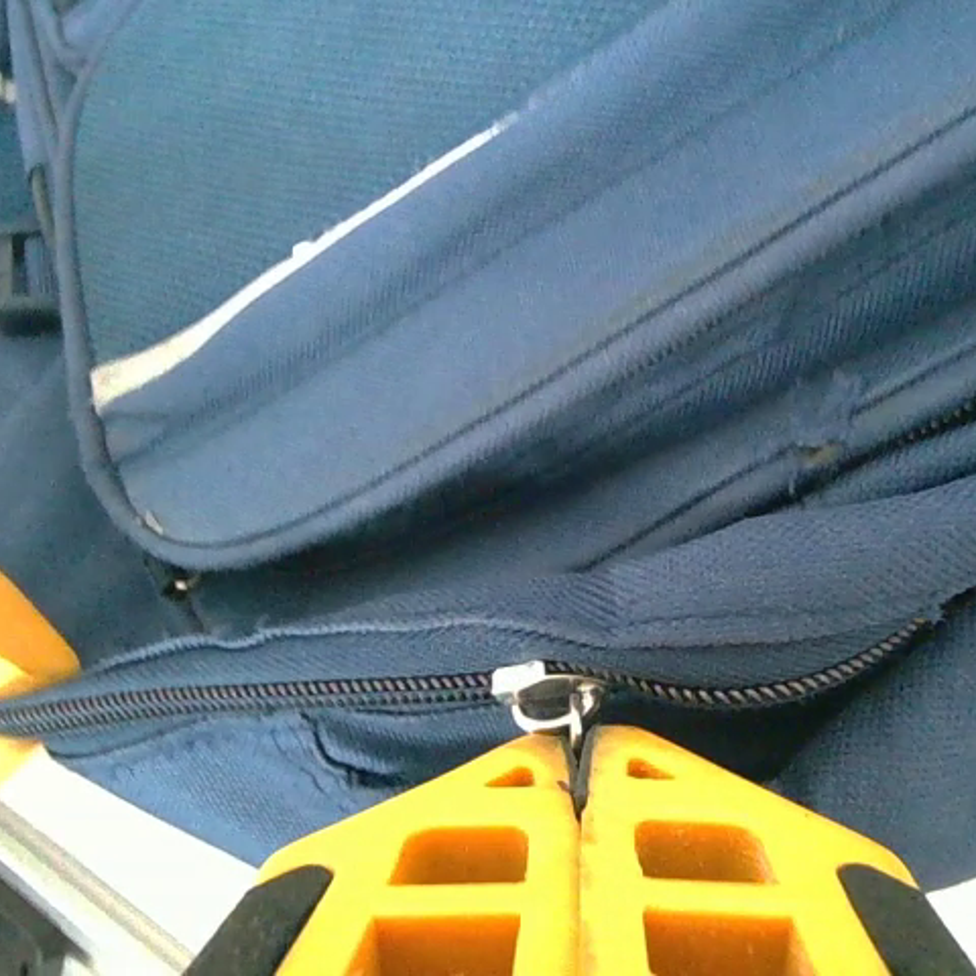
Operator: In the gripper's frame of reference, is the slider at (521, 680) up or down from the jaws' axis, and how much?
Robot: up 1.2cm
Operator: What lateral offset separates the slider at (521, 680) from the gripper's fingertips?
Robot: left 0.9cm
Operator: So how far away from us is the slider at (521, 680) in this picture?
Robot: 9.3cm
